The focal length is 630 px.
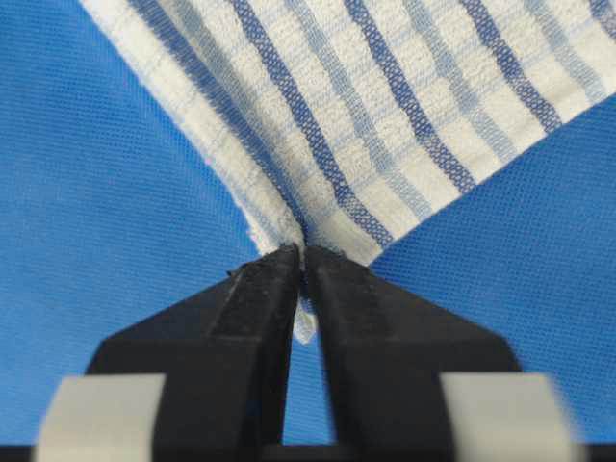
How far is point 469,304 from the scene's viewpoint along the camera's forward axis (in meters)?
0.184

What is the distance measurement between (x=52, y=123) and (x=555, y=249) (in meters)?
0.151

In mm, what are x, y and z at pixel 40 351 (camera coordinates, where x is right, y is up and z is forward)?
(-84, -36, 200)

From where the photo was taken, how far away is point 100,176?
188 mm

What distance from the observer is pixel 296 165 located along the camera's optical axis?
0.182 m

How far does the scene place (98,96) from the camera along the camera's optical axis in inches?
7.27

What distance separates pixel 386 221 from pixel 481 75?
4.9cm

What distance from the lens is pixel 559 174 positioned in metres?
0.171

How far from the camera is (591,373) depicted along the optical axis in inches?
7.14

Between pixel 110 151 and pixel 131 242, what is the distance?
0.028m

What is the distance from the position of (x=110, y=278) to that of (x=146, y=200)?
0.090 ft

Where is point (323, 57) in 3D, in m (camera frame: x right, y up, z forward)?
(0.006, 0.051, 0.176)

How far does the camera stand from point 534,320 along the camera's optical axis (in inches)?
7.10

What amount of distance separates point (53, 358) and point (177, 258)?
0.054 meters

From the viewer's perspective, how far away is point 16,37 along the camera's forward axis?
0.604 ft

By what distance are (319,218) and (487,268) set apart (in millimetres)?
50

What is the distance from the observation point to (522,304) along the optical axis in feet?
0.590

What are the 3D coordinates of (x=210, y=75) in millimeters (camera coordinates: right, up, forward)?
(-27, 47, 178)
